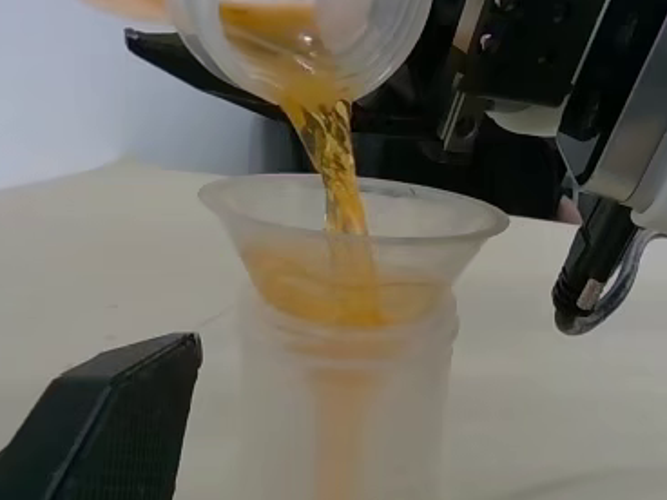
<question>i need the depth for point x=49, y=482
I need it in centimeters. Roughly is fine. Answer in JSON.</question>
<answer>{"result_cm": 6}</answer>
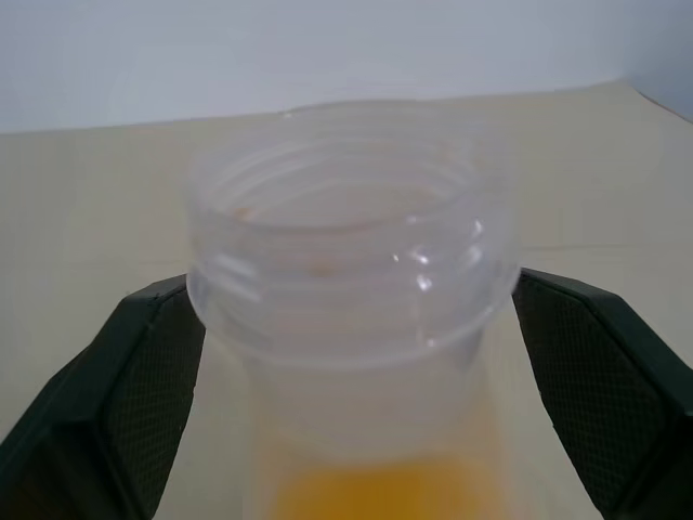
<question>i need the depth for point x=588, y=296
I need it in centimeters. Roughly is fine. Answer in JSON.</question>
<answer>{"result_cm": 7}</answer>
